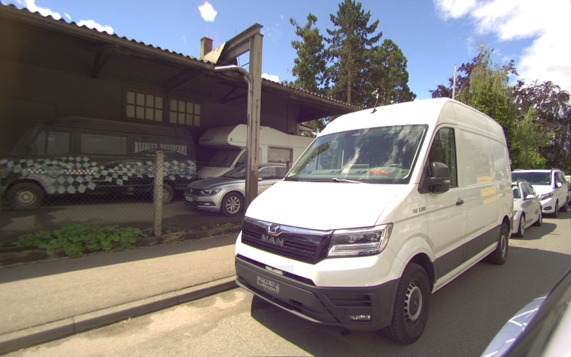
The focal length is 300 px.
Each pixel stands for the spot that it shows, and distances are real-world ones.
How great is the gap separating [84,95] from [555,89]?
48.3 metres

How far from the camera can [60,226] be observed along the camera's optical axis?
592 cm

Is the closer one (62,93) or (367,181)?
(367,181)

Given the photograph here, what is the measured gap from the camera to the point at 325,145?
14.0 feet

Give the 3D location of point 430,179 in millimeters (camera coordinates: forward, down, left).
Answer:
(2899, 38, -1461)

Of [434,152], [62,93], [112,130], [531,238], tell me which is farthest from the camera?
[62,93]

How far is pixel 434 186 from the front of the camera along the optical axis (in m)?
2.99

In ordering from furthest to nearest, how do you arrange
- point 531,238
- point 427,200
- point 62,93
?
point 62,93 → point 531,238 → point 427,200

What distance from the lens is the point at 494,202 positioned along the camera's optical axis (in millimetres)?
4499

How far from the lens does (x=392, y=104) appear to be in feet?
13.2

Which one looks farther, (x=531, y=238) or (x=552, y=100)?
(x=552, y=100)

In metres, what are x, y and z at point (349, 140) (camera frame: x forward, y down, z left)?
(4.93, -0.56, -1.13)

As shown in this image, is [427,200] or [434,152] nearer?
[427,200]

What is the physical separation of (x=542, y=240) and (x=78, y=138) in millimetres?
11976

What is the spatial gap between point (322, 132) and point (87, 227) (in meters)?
4.84

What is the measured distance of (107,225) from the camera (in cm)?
620

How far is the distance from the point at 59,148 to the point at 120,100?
3723 mm

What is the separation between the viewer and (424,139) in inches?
125

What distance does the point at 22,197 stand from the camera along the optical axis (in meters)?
7.22

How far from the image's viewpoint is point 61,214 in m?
6.98

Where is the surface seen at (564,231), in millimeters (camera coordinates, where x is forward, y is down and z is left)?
(8249, 1507, -7886)

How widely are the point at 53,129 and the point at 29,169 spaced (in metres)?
1.10

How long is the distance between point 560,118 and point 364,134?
46.7 meters
